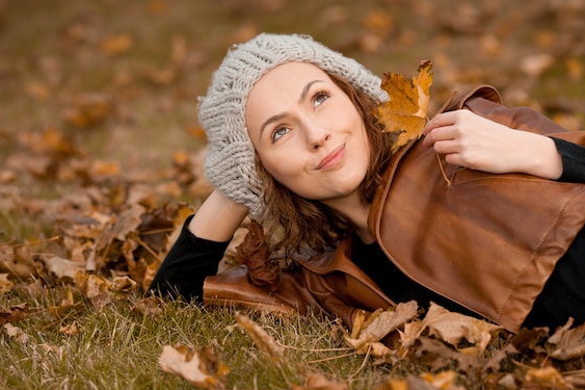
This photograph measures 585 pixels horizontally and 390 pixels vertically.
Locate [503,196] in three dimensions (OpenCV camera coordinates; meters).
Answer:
(0.66, 0.00, 2.15)

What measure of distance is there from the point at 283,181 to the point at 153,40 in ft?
19.4

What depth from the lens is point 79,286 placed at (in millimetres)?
2752

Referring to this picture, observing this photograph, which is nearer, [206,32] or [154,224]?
[154,224]

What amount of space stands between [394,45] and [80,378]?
5474mm

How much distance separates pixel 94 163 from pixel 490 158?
3100 mm

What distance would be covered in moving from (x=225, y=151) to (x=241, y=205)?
24cm

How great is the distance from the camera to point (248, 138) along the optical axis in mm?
2484

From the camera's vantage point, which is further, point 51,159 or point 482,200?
point 51,159

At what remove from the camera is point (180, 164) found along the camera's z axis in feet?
13.5

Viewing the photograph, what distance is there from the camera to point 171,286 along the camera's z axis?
2685mm

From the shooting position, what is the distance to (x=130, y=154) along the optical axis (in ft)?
16.3

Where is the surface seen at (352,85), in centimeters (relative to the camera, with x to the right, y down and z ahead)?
(23, -42, 262)

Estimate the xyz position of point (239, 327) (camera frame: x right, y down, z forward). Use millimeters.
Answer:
(-182, 454, 2362)

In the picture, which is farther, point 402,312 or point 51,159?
point 51,159

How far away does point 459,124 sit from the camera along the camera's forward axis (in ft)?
7.13

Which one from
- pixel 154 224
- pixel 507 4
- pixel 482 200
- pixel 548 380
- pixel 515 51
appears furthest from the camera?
pixel 507 4

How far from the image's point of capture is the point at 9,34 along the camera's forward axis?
8736mm

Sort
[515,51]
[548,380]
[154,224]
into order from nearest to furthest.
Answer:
[548,380], [154,224], [515,51]

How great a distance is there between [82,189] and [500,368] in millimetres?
2831

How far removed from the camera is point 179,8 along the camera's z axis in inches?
345

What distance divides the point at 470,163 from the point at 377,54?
4651mm

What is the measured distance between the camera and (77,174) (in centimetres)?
442
